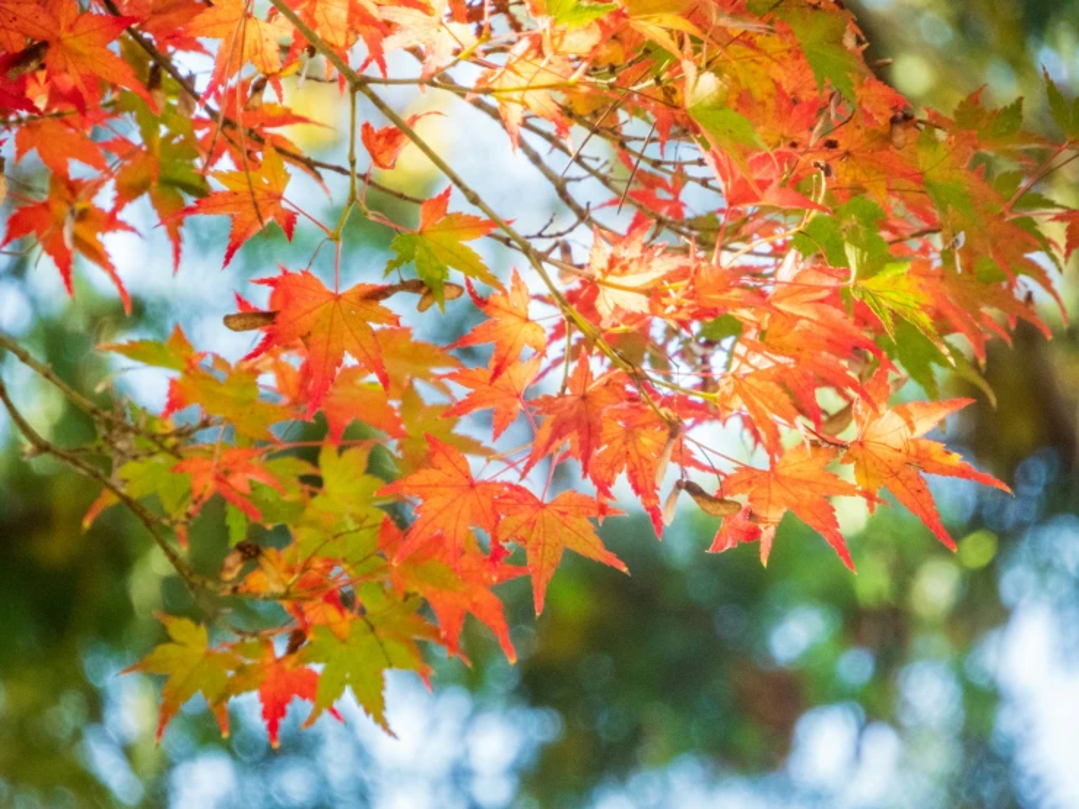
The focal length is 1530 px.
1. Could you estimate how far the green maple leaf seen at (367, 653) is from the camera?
55.6 centimetres.
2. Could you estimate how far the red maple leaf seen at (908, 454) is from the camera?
46.9 centimetres.
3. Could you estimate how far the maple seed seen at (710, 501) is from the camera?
42.8 centimetres.
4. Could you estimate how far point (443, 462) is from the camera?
47.3 centimetres.
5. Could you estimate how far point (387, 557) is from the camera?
53.8 centimetres.
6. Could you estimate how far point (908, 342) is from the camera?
49.6 centimetres.
